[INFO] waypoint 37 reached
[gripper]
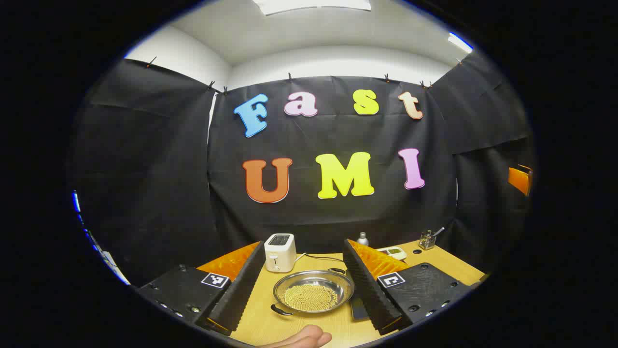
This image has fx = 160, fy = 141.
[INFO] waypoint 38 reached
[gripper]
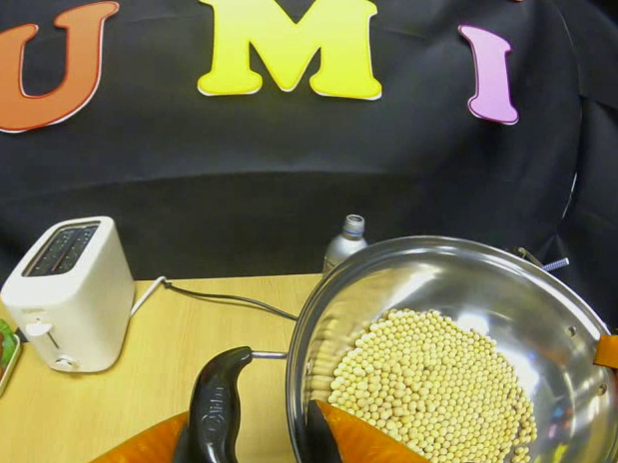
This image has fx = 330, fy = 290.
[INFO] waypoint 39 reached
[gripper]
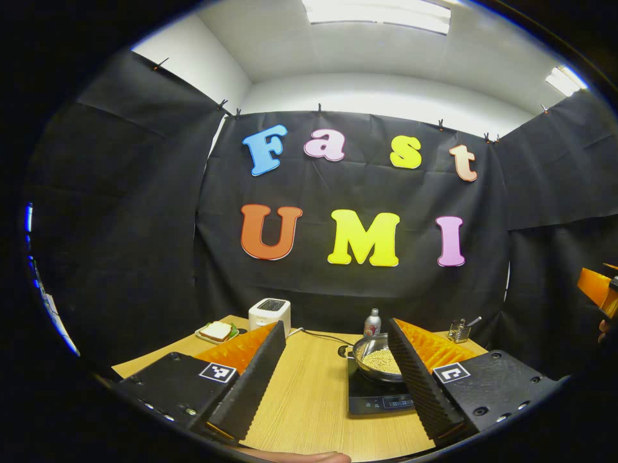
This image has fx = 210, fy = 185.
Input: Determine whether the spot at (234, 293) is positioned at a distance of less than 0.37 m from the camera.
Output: nope
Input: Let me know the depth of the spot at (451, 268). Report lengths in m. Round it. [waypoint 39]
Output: About 0.83 m.
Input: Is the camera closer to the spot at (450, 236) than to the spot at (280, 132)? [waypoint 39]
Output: yep
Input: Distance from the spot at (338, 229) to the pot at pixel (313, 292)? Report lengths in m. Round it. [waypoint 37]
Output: Roughly 0.47 m.
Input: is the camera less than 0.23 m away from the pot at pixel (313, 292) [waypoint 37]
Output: nope
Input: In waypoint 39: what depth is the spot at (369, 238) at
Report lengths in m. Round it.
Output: It's about 0.90 m away.
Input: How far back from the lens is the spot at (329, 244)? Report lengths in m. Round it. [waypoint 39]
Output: Maybe 0.91 m.
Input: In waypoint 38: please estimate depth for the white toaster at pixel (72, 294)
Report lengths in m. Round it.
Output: I'd estimate 0.26 m.
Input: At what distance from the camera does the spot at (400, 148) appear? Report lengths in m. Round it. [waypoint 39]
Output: 0.95 m, roughly.
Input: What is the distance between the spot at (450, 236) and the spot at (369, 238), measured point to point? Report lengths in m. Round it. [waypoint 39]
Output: Around 0.42 m, point to point.
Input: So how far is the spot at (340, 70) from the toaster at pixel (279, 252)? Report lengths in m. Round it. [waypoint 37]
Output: Estimated: 1.43 m.
